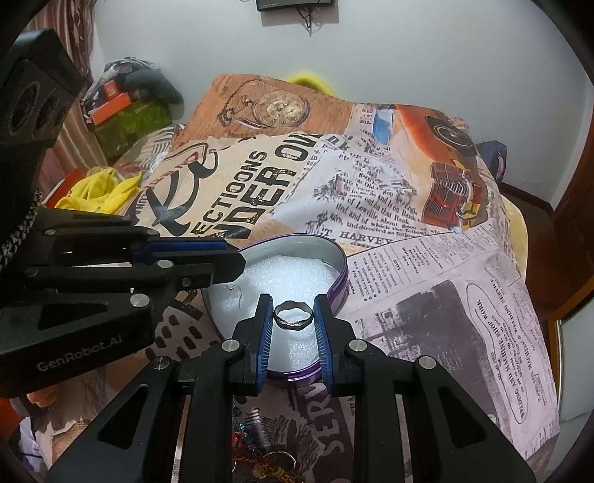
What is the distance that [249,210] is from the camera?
22.3cm

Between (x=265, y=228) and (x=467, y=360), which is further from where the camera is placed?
(x=265, y=228)

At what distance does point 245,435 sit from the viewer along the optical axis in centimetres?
10.0

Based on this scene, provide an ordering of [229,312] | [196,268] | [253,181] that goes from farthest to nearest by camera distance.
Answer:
1. [253,181]
2. [229,312]
3. [196,268]

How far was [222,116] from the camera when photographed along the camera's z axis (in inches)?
17.98

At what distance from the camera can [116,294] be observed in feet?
0.199

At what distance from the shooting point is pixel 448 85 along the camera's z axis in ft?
2.548

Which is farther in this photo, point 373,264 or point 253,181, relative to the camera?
point 253,181

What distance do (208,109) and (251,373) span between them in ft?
1.992

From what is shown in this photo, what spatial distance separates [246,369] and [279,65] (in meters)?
1.417

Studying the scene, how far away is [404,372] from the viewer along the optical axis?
0.209ft

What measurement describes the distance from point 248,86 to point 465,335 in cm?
63.0

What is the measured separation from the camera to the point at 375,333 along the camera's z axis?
139mm

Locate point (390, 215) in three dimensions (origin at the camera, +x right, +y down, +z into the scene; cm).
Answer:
(10.7, -3.2, 22.5)

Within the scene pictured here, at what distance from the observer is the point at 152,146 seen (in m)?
0.832

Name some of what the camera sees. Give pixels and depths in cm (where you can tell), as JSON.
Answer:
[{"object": "fine chain", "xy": [238, 294]}, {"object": "newspaper-print cloth", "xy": [427, 268], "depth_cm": 16.5}, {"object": "heart-shaped purple tin", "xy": [340, 286], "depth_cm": 14.1}, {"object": "dark metal ring", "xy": [292, 316]}]

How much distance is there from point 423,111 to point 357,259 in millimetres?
567

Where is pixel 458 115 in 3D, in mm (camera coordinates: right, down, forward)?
(970, -746, 881)
